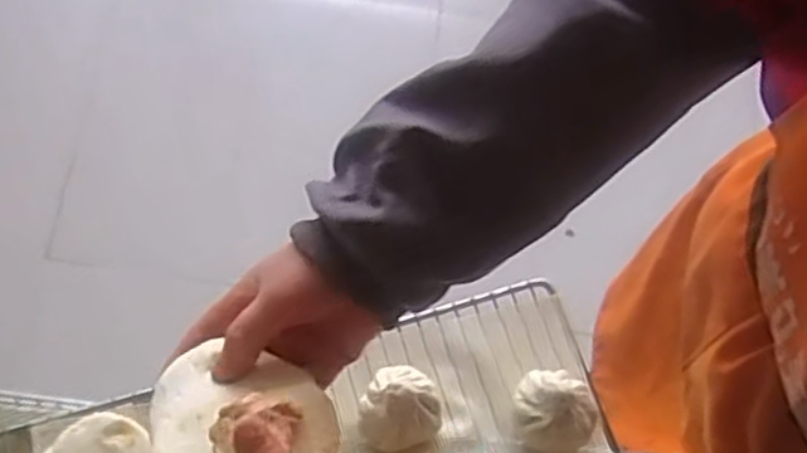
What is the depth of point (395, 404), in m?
0.525
